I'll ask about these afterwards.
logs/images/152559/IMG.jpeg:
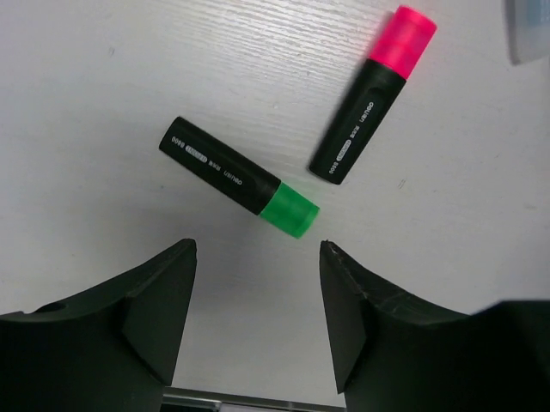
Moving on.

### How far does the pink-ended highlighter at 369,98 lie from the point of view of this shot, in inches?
7.7 inches

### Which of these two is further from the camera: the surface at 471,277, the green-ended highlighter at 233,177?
the surface at 471,277

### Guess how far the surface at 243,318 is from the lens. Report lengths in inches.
10.0 inches

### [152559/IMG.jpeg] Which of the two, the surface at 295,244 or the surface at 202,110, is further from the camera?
the surface at 295,244

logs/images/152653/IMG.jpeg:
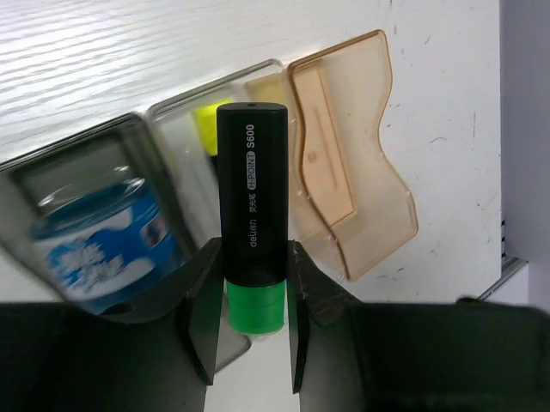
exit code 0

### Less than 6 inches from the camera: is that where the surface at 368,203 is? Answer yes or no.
no

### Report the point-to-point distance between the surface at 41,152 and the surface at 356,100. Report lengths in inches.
9.5 inches

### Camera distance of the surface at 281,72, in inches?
10.1 inches

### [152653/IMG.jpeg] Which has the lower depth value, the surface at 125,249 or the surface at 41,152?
the surface at 125,249

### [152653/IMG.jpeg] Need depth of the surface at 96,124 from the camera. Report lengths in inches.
8.0 inches

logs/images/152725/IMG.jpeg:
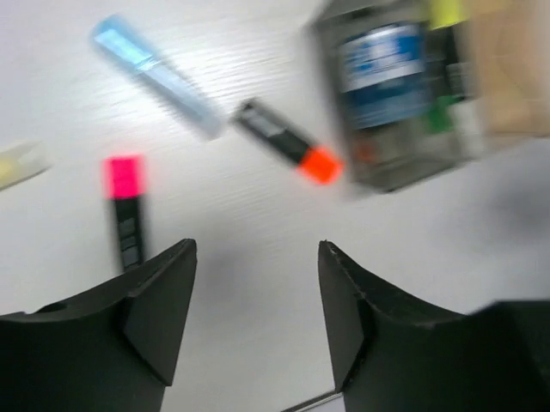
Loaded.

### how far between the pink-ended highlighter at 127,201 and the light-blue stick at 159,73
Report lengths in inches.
4.2 inches

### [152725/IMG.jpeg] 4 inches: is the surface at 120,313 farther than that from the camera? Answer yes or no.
no

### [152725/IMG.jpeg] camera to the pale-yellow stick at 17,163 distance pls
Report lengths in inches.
10.0 inches

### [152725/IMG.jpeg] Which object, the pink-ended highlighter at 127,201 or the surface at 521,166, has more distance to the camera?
the surface at 521,166

